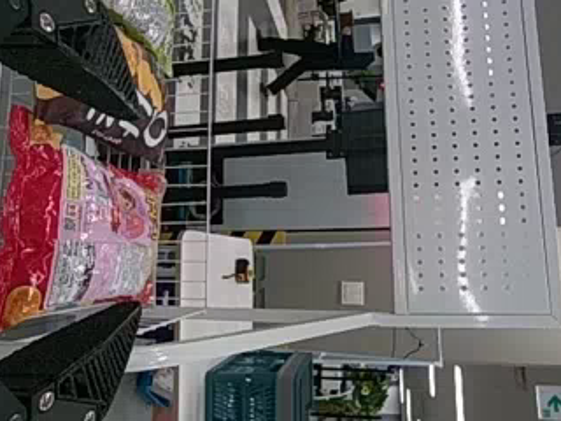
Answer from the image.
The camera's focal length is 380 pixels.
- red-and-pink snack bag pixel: [79, 232]
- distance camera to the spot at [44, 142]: 32.5 cm
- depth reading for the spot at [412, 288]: 46.3 cm
